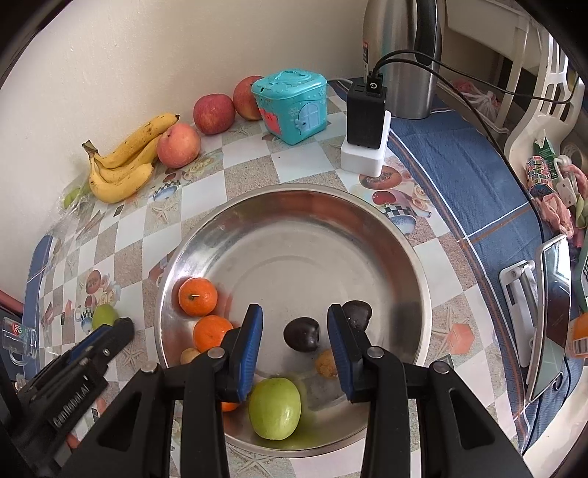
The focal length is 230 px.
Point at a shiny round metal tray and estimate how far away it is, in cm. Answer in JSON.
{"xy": [294, 249], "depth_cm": 21.9}
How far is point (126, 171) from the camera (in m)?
0.31
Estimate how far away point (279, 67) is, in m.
0.32
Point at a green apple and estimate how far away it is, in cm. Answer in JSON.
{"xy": [274, 400], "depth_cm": 13.3}
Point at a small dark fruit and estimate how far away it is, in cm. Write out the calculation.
Pixel: (303, 331)
Edges: (283, 334), (319, 334)
Span in the image = 319 - 283 = 36 px
Actual span ~ 2.8 cm
Depth = focal length * actual span / span in the image = 230 * 2.8 / 36 = 17.9 cm
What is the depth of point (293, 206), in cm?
21.8
